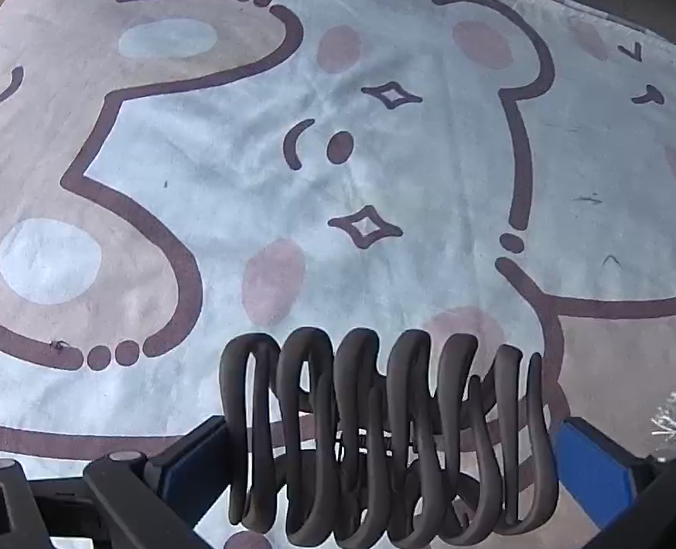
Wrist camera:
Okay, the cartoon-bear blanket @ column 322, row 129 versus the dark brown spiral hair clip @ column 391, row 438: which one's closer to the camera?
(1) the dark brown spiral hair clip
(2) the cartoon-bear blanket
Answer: 1
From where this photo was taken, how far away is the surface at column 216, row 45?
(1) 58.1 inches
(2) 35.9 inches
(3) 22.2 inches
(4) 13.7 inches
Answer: 4
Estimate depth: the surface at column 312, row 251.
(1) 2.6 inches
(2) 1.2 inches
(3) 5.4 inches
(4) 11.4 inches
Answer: 4
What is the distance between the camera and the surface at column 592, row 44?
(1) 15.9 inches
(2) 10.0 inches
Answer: 1
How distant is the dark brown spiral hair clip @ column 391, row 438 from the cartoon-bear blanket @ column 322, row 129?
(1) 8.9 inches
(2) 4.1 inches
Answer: 1
